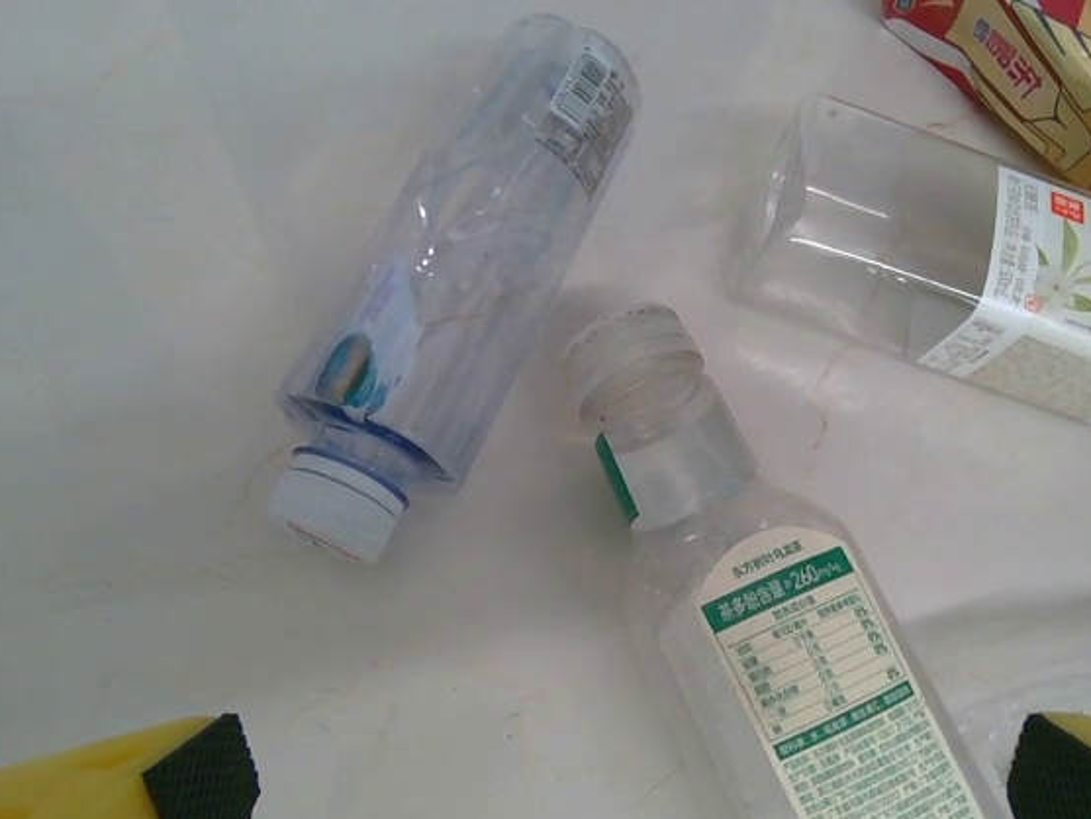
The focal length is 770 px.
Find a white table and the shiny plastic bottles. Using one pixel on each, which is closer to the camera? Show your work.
White table: at (165, 236), depth ≈ 25.3 cm
Shiny plastic bottles: at (457, 255), depth ≈ 21.6 cm
Depths: 21.6 < 25.3
Answer: shiny plastic bottles
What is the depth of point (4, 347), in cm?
23.2
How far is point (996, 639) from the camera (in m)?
0.255
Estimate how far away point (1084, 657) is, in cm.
25.9
